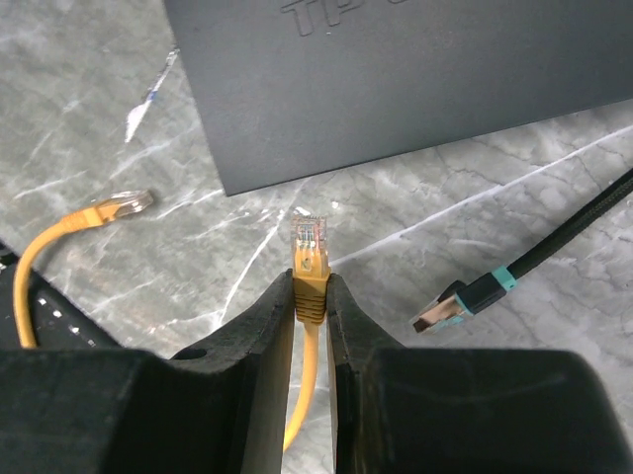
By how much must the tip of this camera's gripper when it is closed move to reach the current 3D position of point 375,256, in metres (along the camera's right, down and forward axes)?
(0.027, -0.009, 0.019)

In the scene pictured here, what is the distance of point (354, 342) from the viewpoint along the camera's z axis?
8.2cm

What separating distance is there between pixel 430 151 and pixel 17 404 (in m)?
0.144

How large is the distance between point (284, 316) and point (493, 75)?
0.094 m

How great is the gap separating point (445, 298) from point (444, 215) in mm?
34

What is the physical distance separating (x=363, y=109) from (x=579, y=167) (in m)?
0.082

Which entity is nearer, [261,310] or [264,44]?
[261,310]

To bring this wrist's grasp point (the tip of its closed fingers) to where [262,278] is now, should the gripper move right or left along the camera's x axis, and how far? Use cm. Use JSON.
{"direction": "left", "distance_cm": 2.4}

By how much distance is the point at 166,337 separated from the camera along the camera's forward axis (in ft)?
0.691

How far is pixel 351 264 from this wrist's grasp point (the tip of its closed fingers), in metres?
0.029

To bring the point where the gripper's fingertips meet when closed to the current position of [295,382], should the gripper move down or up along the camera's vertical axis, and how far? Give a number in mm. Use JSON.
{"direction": "down", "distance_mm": 57}

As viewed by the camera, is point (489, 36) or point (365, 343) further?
point (489, 36)

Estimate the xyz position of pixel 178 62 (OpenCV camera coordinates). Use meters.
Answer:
(-0.061, -0.073, 0.163)

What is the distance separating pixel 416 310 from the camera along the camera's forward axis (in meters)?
0.171

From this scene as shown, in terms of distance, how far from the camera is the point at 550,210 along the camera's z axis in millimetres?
146

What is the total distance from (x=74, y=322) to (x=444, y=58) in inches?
9.21

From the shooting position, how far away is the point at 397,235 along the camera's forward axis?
0.535 feet

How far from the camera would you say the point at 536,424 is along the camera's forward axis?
0.099 feet

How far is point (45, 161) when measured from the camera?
0.639ft

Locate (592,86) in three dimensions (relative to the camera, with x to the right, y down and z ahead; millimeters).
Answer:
(78, -43, 112)

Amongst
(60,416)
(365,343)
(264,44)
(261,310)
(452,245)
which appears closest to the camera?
(60,416)

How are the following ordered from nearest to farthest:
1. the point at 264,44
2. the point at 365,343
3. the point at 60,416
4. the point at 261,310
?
1. the point at 60,416
2. the point at 365,343
3. the point at 261,310
4. the point at 264,44

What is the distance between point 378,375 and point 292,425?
0.175m

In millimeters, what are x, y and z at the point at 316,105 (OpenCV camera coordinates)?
(-2, -44, 130)

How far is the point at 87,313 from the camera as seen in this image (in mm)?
220

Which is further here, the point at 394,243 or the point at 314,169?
the point at 394,243

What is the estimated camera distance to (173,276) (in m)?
0.197
